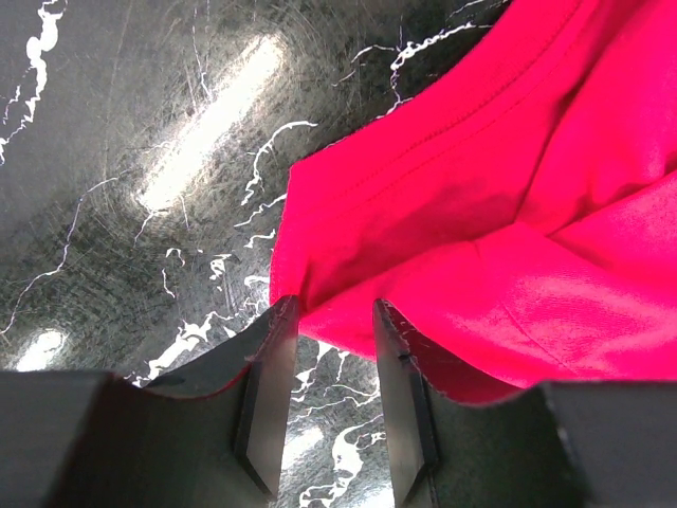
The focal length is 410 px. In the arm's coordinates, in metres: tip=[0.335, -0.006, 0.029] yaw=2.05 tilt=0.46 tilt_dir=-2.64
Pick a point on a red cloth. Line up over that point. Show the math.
Red cloth: at (504, 206)
Where the gripper would land: (335, 300)
Error right in the picture ≈ 0.059 m
Error up in the picture ≈ 0.036 m
Picture right, in the arm's axes = (cos(yaw), sin(yaw)) = (cos(2.05), sin(2.05)) = (-0.461, 0.887)
Picture up, in the arm's axes = (-sin(yaw), cos(yaw)) = (-0.887, -0.461)
Move = error right × picture right + error up × picture up = 0.059 × (-0.461, 0.887) + 0.036 × (-0.887, -0.461) = (-0.059, 0.036) m
Target = tip + move = (0.335, -0.006) + (-0.059, 0.036) = (0.276, 0.030) m
Length of the move = √((-0.059)² + 0.036²) = 0.069 m
Already lined up (within 0.02 m)? 0.069 ≥ 0.02, so no
